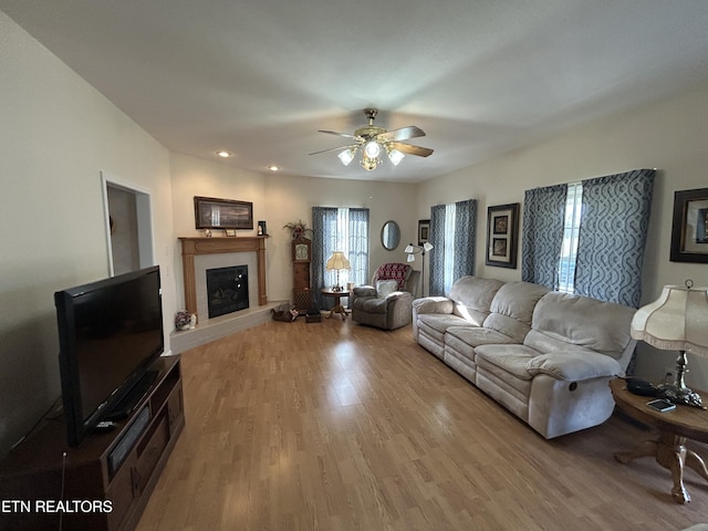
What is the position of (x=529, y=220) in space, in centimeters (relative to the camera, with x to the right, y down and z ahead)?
(208, -53, 346)

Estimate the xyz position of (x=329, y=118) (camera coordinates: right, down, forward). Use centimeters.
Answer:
(-23, -135, 269)

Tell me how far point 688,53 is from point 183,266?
519cm

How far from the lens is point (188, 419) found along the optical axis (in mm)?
2432

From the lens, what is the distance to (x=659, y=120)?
2352 millimetres

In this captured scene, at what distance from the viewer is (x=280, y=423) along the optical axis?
2.40 metres

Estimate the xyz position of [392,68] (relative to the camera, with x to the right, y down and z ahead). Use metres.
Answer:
(0.25, -1.27, 1.88)

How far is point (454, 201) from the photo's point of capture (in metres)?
4.97

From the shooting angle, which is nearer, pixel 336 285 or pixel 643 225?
pixel 643 225

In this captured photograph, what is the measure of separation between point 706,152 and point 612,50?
1.22 meters

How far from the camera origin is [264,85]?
210cm

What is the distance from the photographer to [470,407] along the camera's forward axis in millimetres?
2646

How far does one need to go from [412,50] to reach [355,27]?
1.26 feet

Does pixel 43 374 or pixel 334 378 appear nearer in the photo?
pixel 43 374

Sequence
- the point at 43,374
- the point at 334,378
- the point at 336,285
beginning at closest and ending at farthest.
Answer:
the point at 43,374 < the point at 334,378 < the point at 336,285

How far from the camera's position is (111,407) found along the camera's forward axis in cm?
153

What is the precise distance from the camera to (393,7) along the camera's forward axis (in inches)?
54.4

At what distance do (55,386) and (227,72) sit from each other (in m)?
2.23

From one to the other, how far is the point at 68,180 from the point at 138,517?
2056mm

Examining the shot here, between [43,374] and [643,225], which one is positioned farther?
[643,225]

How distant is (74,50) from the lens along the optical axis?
173 centimetres

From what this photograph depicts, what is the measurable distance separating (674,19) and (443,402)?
291cm

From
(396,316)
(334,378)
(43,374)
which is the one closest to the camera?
(43,374)
